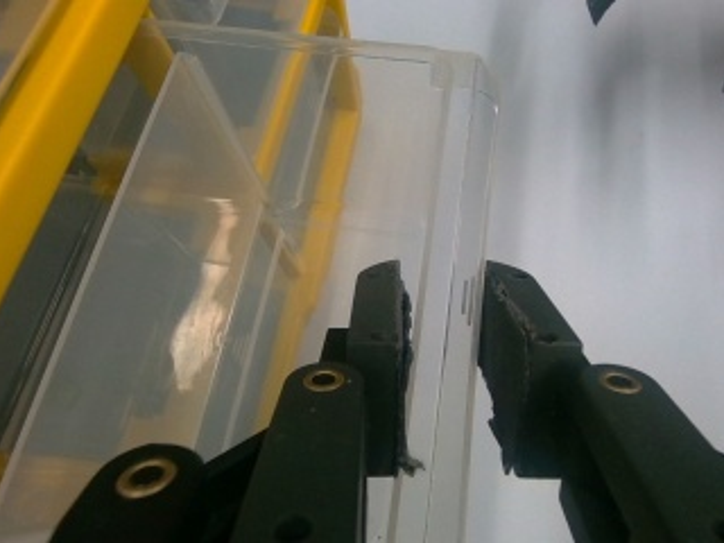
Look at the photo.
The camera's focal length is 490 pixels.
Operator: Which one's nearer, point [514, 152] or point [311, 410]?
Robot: point [311, 410]
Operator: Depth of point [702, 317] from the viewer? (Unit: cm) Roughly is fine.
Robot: about 28 centimetres
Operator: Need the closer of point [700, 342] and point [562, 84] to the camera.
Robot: point [700, 342]
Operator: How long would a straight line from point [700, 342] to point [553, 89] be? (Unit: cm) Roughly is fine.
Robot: about 20 centimetres
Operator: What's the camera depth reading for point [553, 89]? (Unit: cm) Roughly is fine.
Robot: about 35 centimetres
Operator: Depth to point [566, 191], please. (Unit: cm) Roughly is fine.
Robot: about 32 centimetres
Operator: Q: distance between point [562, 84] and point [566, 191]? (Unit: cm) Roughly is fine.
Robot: about 9 centimetres
